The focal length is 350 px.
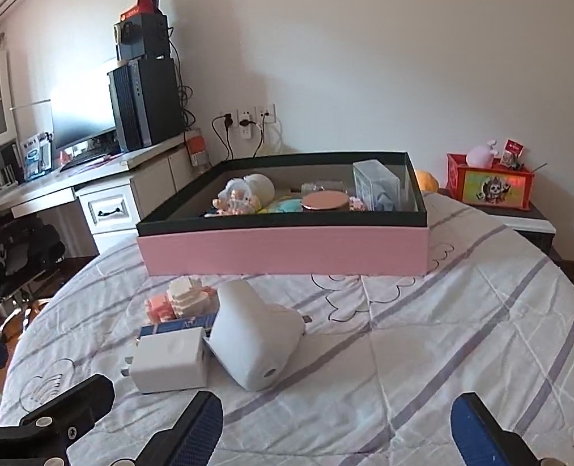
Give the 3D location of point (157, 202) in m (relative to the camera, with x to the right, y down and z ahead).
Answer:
(-0.500, -0.132, 1.295)

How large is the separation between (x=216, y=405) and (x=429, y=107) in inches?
58.04

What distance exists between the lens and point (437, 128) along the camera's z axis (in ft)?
4.389

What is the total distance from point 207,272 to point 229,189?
127mm

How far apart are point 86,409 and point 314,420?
0.120 meters

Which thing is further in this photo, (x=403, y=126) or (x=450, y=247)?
(x=403, y=126)

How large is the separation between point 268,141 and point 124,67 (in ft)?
2.359

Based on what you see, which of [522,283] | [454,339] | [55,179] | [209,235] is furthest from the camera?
[55,179]

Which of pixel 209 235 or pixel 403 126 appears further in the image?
pixel 403 126

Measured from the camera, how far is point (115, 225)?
123.5 cm

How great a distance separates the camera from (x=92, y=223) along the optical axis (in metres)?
1.257

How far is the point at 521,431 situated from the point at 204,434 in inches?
6.36

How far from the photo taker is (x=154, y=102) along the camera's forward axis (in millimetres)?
1296

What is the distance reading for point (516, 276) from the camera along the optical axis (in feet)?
0.857

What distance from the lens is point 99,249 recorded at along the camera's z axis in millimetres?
1314

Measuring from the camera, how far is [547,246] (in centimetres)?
103.5

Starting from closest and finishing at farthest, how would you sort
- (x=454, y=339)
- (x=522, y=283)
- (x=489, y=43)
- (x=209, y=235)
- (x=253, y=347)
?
1. (x=253, y=347)
2. (x=454, y=339)
3. (x=522, y=283)
4. (x=209, y=235)
5. (x=489, y=43)

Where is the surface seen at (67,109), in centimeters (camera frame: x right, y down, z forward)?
(-116.2, -71.1, 150.6)

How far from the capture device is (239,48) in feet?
4.560

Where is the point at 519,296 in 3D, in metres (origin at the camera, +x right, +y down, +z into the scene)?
(0.188, 0.044, 0.236)

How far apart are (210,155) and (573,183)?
5.623ft

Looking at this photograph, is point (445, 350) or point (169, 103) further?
point (169, 103)

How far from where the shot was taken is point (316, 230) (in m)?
0.295
